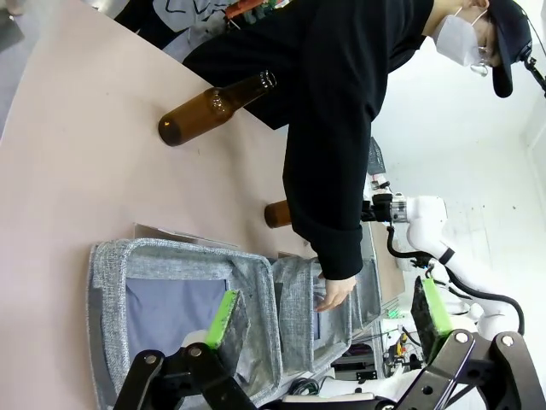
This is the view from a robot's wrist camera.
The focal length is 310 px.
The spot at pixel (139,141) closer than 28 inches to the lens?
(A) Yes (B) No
A
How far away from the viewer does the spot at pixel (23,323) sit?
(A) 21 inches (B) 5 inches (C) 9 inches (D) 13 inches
C
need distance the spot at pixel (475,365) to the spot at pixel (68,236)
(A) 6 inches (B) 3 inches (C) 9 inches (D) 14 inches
D
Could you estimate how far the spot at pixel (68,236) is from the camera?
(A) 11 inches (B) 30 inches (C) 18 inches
A
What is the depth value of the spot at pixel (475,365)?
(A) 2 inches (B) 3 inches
B
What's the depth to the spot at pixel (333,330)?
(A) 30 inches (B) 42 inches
A
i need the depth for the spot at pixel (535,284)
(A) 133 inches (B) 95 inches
B
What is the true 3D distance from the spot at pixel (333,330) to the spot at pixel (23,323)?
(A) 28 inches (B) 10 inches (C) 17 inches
A
